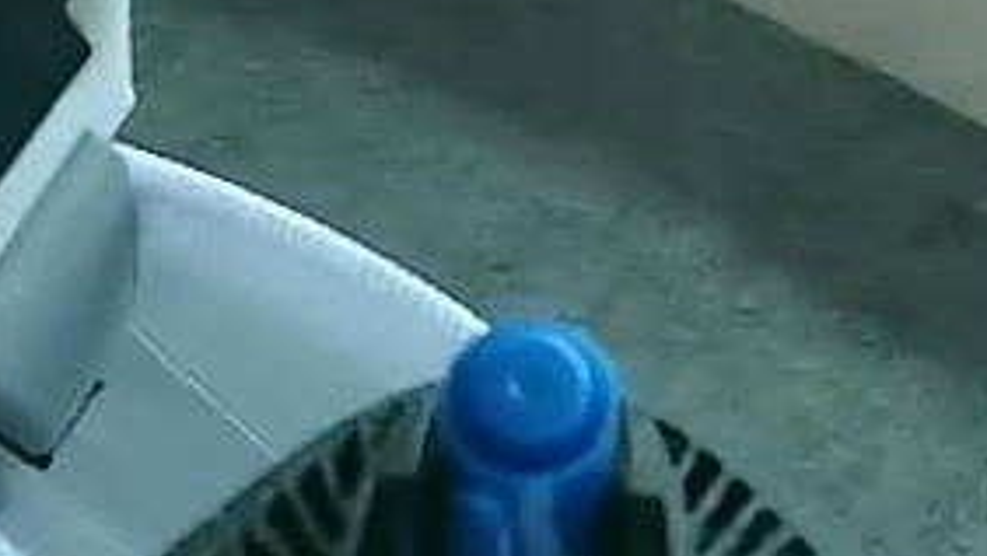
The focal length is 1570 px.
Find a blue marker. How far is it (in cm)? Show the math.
Location: (530, 396)
Endpoints: (453, 503), (607, 503)
Size in pixels = 607 - 453 = 154 px
True size ≈ 1.2 cm
Distance = focal length × true size / size in pixels = 1570 × 1.2 / 154 = 12.2 cm
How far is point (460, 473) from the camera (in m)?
0.119
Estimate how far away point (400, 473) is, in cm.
11.7
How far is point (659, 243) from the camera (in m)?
0.459
